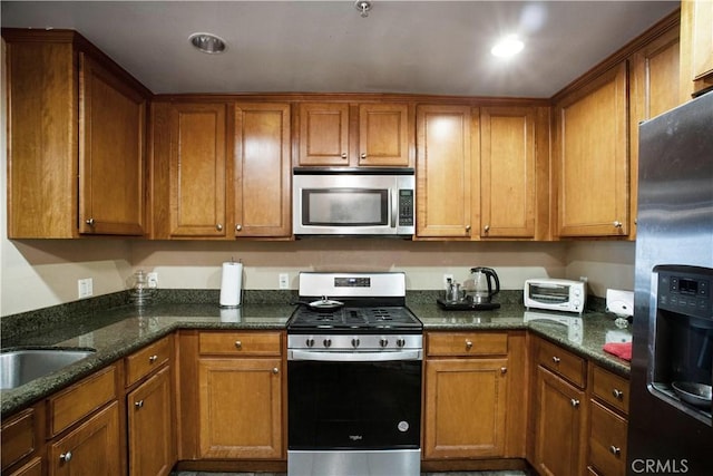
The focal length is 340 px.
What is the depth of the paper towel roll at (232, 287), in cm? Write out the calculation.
Edges: (232, 261), (230, 307)
Actual size ~ 32.4 cm
Size in pixels = sqrt((232 - 230)**2 + (307 - 261)**2) = 46 px
Depth = focal length * actual size / size in pixels = 340 * 32.4 / 46 = 239.5 cm
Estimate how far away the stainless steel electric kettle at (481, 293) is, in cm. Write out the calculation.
Edges: (483, 266), (483, 304)
Actual size ~ 26.9 cm
Size in pixels = 304 - 266 = 38 px
Depth = focal length * actual size / size in pixels = 340 * 26.9 / 38 = 240.7 cm
